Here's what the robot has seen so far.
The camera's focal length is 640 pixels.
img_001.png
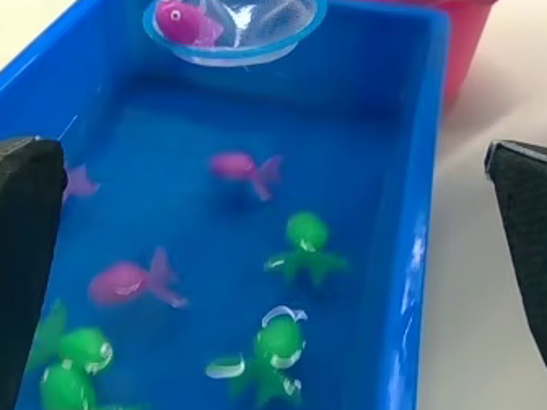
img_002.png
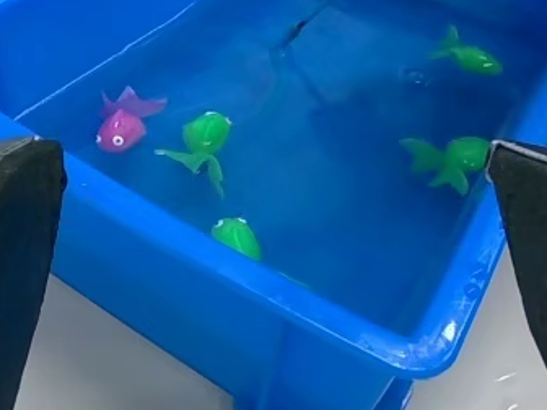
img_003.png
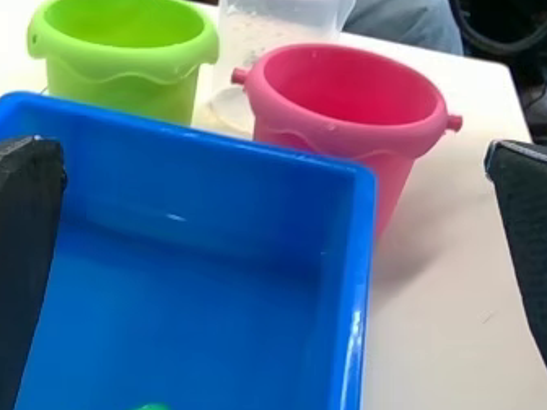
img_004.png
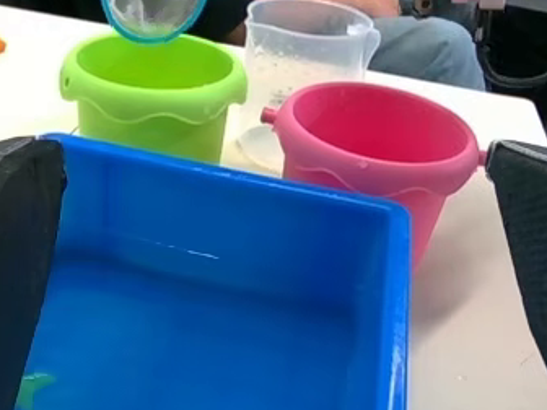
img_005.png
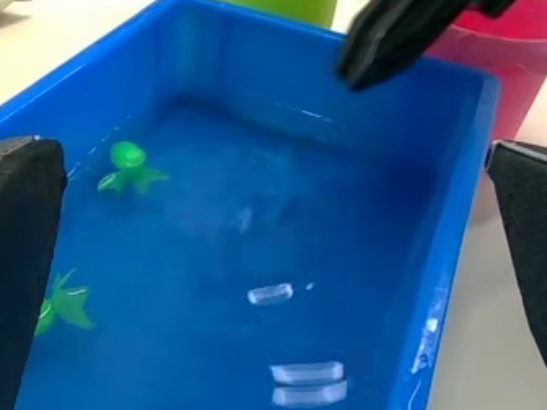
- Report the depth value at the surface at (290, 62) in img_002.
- The surface at (290, 62) in img_002 has a depth from the camera of 30.9 cm.
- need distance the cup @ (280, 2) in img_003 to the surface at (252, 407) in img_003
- The real-world distance between the cup @ (280, 2) in img_003 and the surface at (252, 407) in img_003 is approximately 25.9 cm.
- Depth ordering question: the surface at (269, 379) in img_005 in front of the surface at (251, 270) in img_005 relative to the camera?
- Yes
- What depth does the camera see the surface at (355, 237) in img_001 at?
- The surface at (355, 237) in img_001 appears at a camera distance of 28.6 cm.
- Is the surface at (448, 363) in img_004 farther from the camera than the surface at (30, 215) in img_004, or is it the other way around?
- Ranking the surface at (448, 363) in img_004 and the surface at (30, 215) in img_004 by depth, the farther comes out as the surface at (448, 363) in img_004.
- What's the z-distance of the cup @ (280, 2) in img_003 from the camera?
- The estimated depth of the cup @ (280, 2) in img_003 from the camera is 40.7 cm.
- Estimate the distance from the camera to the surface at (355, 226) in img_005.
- The surface at (355, 226) in img_005 lies at roughly 31.1 cm from the camera.
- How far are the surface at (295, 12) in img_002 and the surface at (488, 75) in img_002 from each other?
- As the crow flies, the surface at (295, 12) in img_002 to the surface at (488, 75) in img_002 is 10.5 cm.
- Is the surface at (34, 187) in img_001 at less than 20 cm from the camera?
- Yes
